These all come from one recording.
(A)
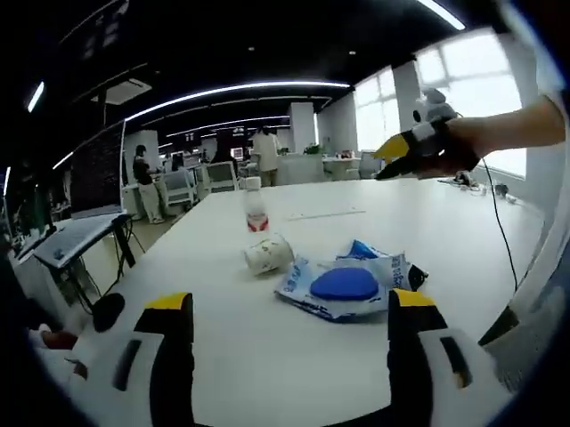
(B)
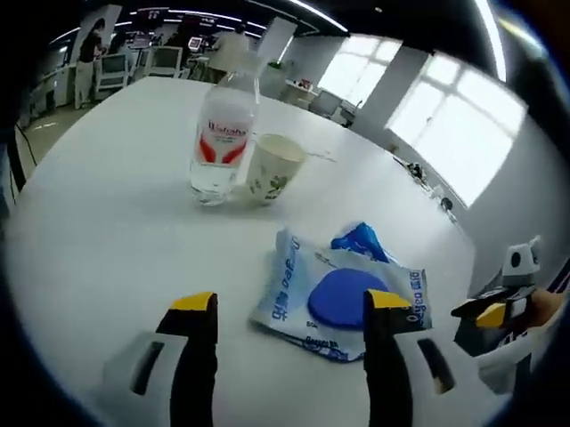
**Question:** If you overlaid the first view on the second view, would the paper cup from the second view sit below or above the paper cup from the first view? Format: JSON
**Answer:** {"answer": "above"}

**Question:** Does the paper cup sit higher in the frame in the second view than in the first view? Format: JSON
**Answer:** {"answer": "yes"}

